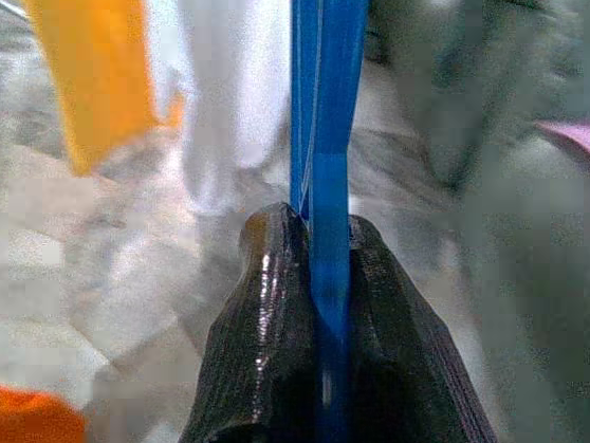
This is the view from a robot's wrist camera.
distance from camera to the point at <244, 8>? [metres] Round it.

0.61 metres.

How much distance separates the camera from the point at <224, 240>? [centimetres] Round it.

96 centimetres.

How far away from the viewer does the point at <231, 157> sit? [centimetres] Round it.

84 centimetres.

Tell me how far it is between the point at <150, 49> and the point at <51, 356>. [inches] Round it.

22 inches.

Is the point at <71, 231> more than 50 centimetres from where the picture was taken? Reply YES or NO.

YES.

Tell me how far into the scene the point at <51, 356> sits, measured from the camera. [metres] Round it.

0.76 metres.

